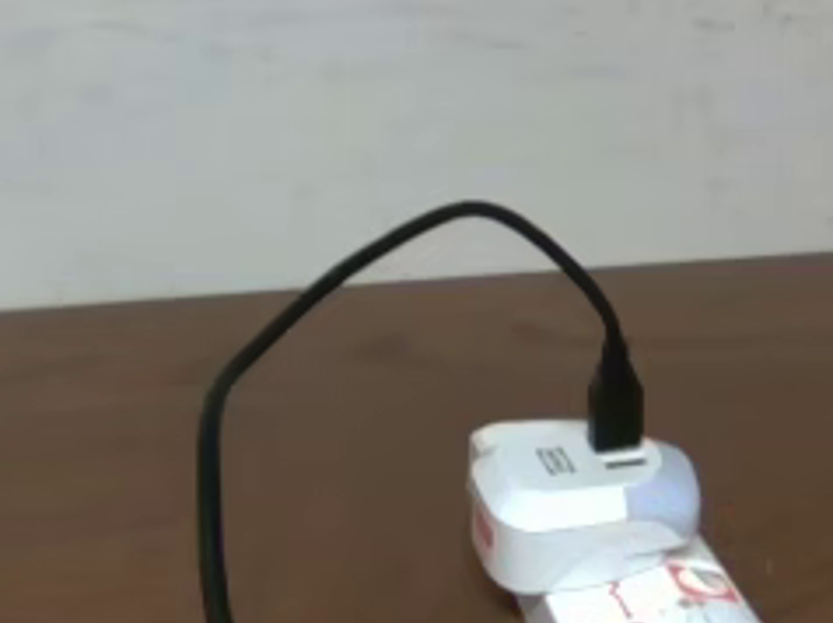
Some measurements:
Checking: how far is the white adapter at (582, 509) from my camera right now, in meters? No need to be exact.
0.34m
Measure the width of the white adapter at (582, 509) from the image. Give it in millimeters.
69mm
